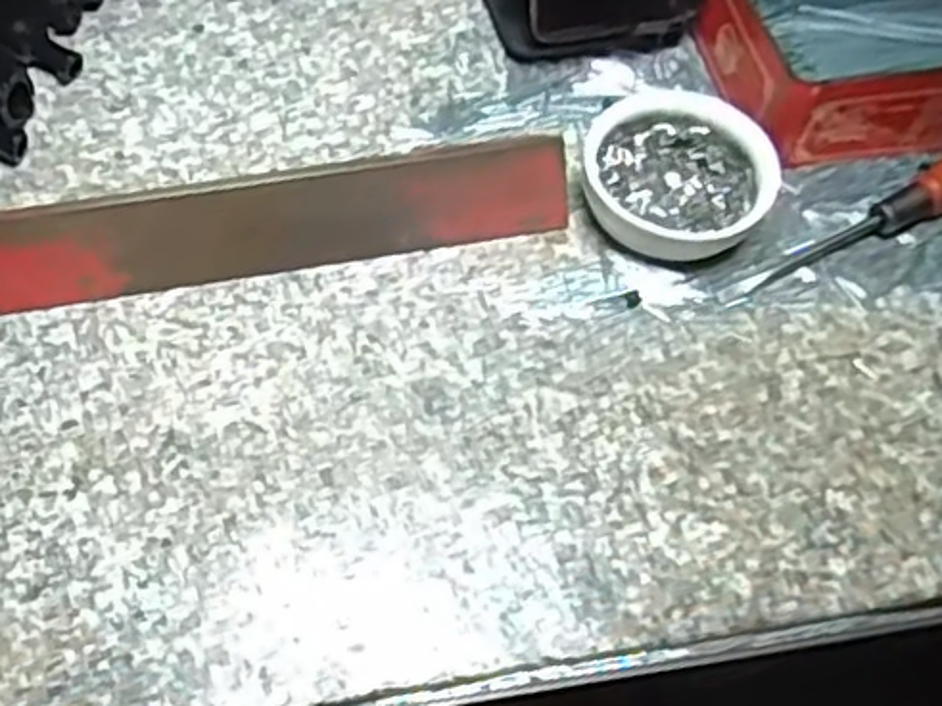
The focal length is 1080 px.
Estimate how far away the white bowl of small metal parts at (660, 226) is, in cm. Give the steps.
Endpoints: (582, 175), (782, 175)
Real size ~ 7.9 cm
Apparent size = 782 - 582 = 200 px
Depth = focal length * real size / apparent size = 1080 * 7.9 / 200 = 42.7 cm
